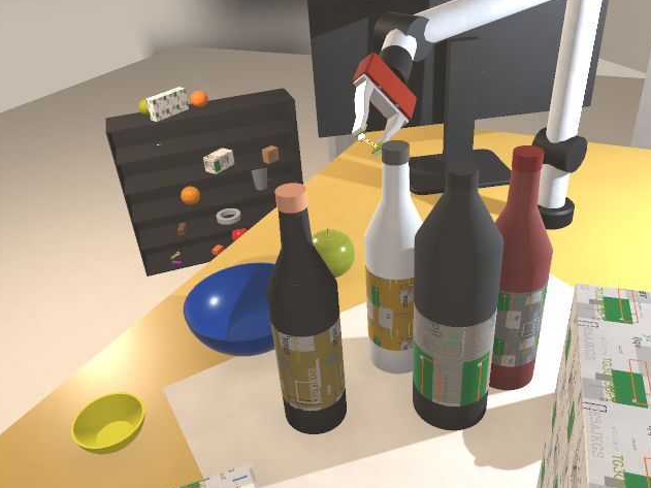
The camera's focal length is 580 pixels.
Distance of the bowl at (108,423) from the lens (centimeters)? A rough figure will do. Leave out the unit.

72

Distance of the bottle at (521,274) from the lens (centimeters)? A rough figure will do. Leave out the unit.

63

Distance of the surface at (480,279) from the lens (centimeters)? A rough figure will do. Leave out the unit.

56

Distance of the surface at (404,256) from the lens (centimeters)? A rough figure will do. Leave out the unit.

66

